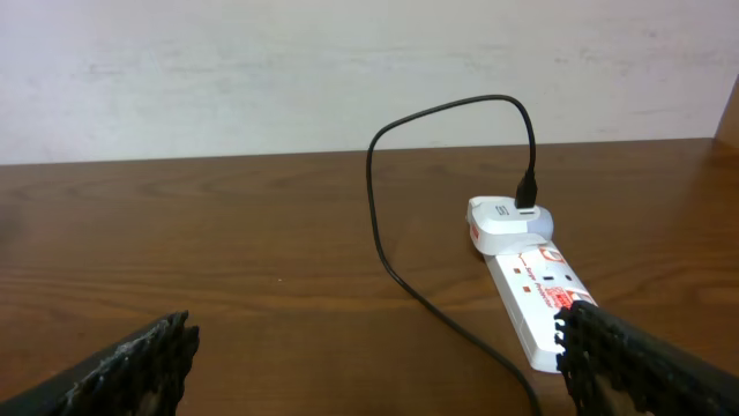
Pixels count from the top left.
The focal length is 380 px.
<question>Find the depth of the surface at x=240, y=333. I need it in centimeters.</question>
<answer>30.4 centimeters.</answer>
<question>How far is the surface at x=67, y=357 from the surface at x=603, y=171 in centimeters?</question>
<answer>62.6 centimeters.</answer>
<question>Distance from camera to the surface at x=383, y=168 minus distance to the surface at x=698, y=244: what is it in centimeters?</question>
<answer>18.1 centimeters.</answer>
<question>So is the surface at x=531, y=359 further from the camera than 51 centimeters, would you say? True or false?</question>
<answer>False.</answer>
